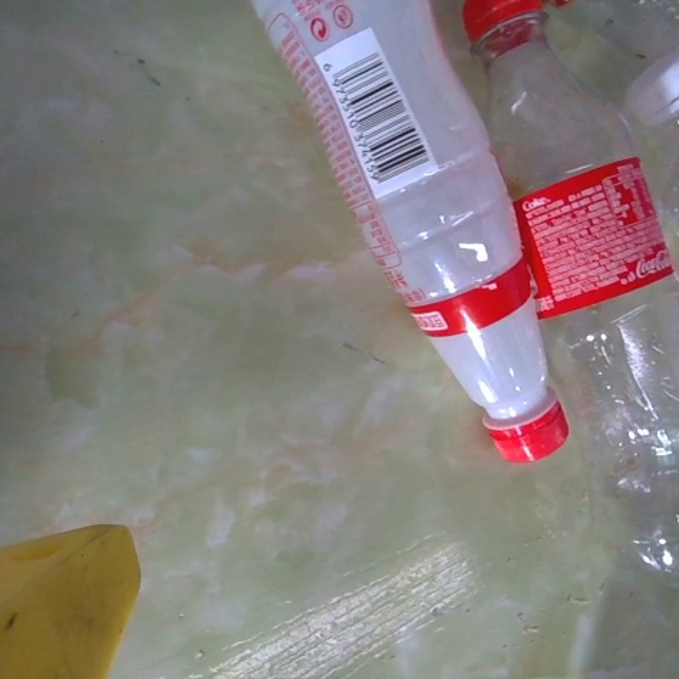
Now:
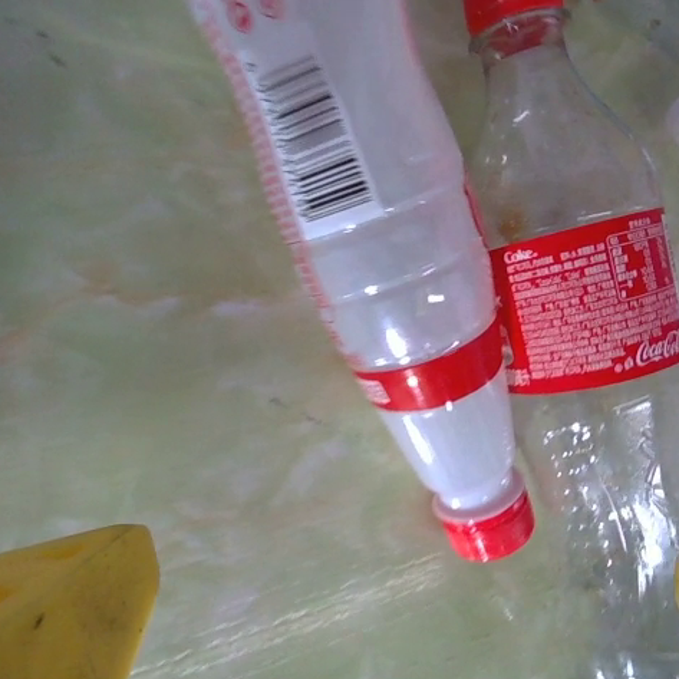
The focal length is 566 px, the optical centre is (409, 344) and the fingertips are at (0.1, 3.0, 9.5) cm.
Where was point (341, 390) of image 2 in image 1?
[398, 334]
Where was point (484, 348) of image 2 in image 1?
[516, 277]
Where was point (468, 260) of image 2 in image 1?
[499, 207]
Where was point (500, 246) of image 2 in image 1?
[519, 198]
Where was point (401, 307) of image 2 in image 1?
[451, 247]
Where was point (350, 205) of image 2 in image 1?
[412, 166]
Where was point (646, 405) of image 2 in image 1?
[648, 312]
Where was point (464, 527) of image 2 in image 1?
[511, 433]
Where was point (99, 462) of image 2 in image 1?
[217, 402]
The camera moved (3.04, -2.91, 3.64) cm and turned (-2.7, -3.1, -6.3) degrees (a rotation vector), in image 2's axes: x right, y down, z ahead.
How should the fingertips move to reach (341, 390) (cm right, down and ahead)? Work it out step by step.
In image 1: (398, 334)
Lens distortion: small
Corrected for the turn = (398, 334) rotated by (2.7, 3.1, 6.3) degrees = (431, 308)
Disparity in x = 431 - 341 = 90 px
Pixels from centre = 431 - 409 = 22 px
Depth = (focal length * move right - pixels from centre * move ahead) / disparity = (566 * 3.04 - 22 * 3.64) / 90 = (1720.64 - 80.08) / 90 = 1640.56 / 90 = 18.2 cm
Right of the camera = (x - centre x) * depth / focal length = (341 - 409) * 18.2 / 566 = -2.2 cm
Down from the camera = (y - centre y) * depth / focal length = (390 - 344) * 18.2 / 566 = 1.5 cm
Offset = (right, down, depth) - fingertips = (-2.2, 1.5, 18.2) - (0.1, 3.0, 9.5) = (-2.3, -1.5, 8.7) cm
If I closed now, would that point be between the fingertips? no
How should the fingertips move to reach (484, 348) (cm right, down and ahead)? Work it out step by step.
In image 1: (516, 277)
Lens distortion: small
Corrected for the turn = (516, 277) rotated by (2.7, 3.1, 6.3) degrees = (557, 263)
Disparity in y = 263 - 348 = -85 px
Pixels from centre = 263 - 344 = -81 px
Depth = (focal length * move down - pixels from centre * move ahead) / disparity = (566 * (-2.91) - (-81) * 3.64) / (-85) = (-1647.06 - (-294.84)) / (-85) = -1352.22 / (-85) = 15.9 cm
Right of the camera = (x - centre x) * depth / focal length = (484 - 409) * 15.9 / 566 = 2.1 cm
Down from the camera = (y - centre y) * depth / focal length = (348 - 344) * 15.9 / 566 = 0.1 cm
Offset = (right, down, depth) - fingertips = (2.1, 0.1, 15.9) - (0.1, 3.0, 9.5) = (2.0, -2.9, 6.4) cm
If I closed now, would that point be between the fingertips? no
